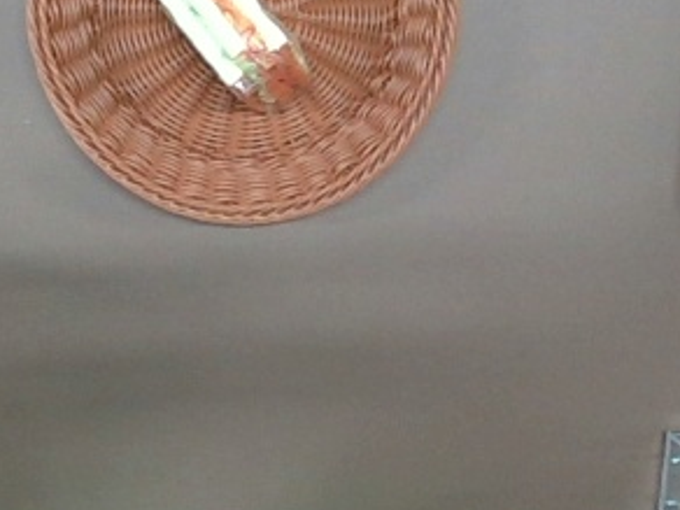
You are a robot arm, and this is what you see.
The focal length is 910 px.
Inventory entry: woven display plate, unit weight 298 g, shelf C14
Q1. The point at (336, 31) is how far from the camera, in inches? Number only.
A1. 26.2

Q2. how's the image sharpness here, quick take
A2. Somewhat soft and low-res

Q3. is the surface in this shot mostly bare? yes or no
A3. Yes, most of the surface is empty.

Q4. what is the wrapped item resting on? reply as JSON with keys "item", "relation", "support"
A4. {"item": "wrapped item", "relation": "on", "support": "round woven wicker piece"}

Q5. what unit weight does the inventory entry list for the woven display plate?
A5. The listed unit weight is 298 g.

